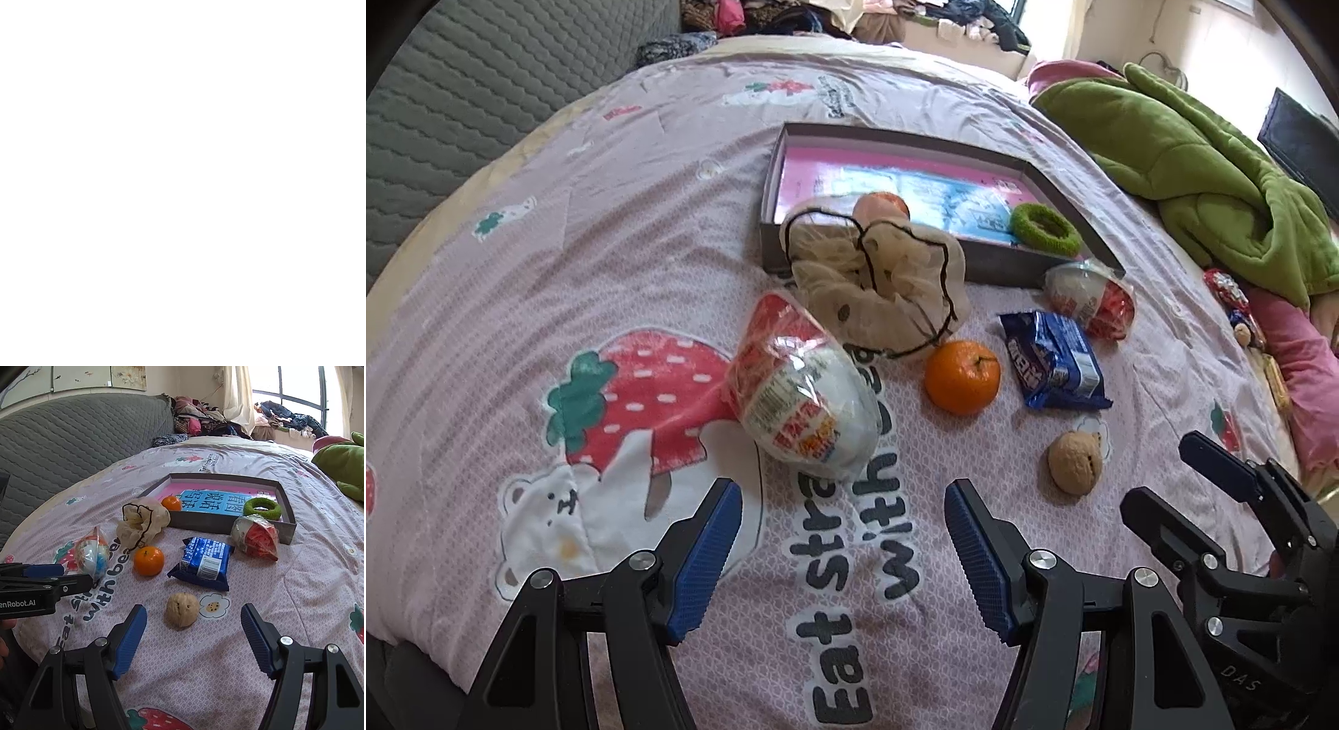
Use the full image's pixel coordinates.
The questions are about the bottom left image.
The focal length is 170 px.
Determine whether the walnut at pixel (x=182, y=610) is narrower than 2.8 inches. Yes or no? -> Yes
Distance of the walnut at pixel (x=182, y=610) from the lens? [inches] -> 6.1 inches
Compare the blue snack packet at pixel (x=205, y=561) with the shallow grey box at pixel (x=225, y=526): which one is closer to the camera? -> The blue snack packet
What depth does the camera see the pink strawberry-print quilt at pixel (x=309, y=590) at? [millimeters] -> 175 millimeters
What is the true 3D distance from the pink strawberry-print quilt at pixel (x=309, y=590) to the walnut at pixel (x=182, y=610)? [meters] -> 0.152 meters
